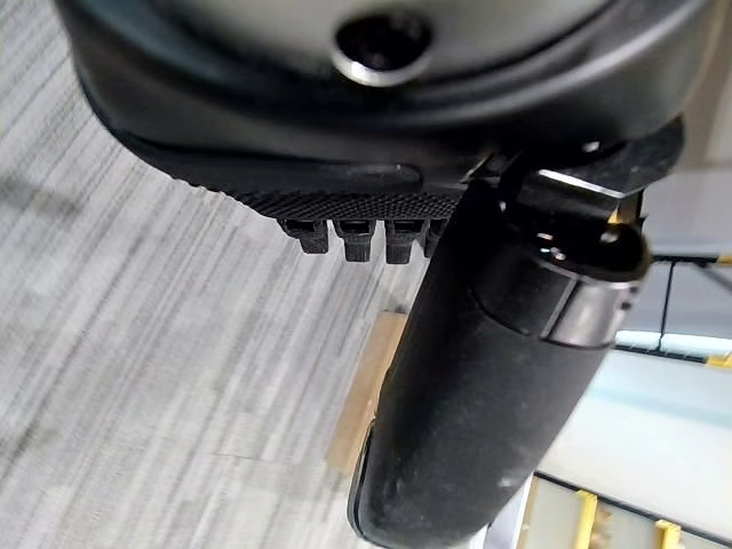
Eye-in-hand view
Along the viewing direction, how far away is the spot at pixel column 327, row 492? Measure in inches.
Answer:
Estimated at 42 in.
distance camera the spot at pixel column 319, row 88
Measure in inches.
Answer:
I'd estimate 2 in.
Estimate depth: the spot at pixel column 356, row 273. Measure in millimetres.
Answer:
Roughly 1035 mm from the viewpoint.
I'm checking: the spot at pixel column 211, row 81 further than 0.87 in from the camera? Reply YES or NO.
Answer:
YES
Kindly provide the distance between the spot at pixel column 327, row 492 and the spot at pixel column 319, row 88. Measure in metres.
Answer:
Approximately 1.21 m.
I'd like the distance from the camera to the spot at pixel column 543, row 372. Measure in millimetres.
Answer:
The spot at pixel column 543, row 372 sits about 65 mm away.
